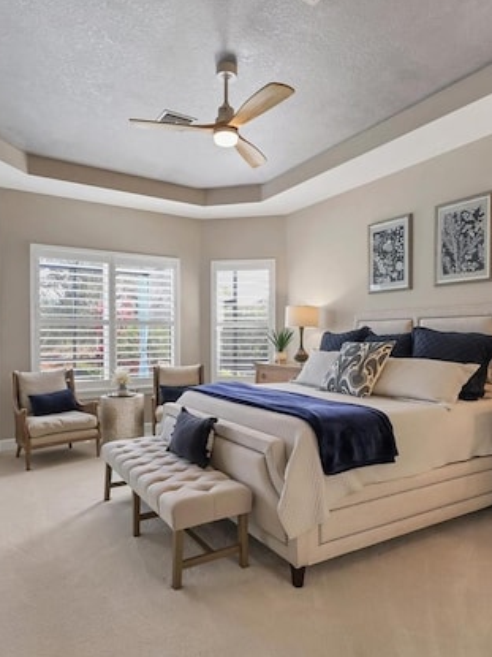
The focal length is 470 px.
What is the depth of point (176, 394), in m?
5.336
